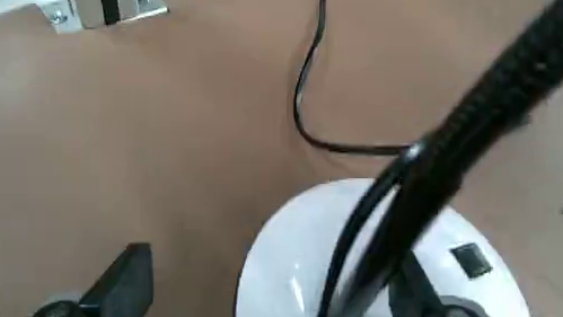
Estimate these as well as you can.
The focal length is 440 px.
Which way is the small black switch located at 469,257 from the fingertips, left or right, and how far in meters? Roughly is fine. Format: JSON Count right as positive.
=> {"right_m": 0.09}
Is the small black switch located at 469,257 beyond where the jaws end up after a 0.03 metres advance along their pointing direction? Format: JSON
=> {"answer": true}
